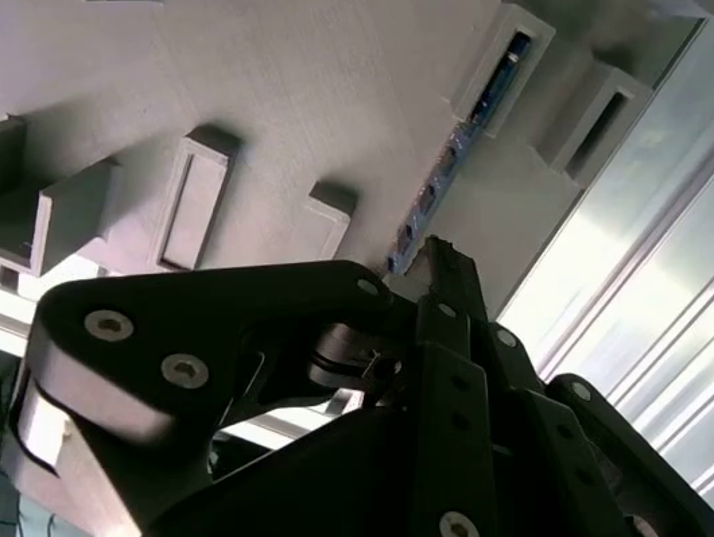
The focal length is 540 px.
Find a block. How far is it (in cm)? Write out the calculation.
Position in the image: (208, 151)
Edge pixels: (167, 192), (217, 208)
Apparent size = √((217 - 167)² + (208 - 192)²) = 52 px
Physical size ≈ 1.8 cm
Depth = focal length × physical size / apparent size = 540 × 1.8 / 52 = 18.7 cm
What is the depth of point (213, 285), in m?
0.096
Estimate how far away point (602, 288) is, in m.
0.229
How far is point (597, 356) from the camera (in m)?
0.247
